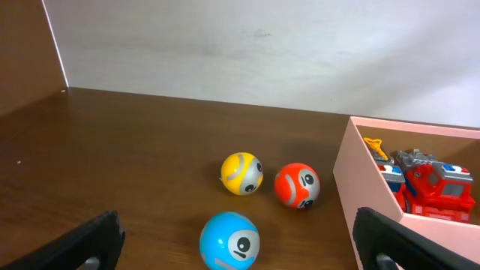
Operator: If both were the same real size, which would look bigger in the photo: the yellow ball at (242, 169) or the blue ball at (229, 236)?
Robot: the blue ball
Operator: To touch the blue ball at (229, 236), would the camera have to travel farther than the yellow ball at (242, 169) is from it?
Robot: no
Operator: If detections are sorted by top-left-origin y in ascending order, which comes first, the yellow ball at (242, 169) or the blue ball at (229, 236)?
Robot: the yellow ball
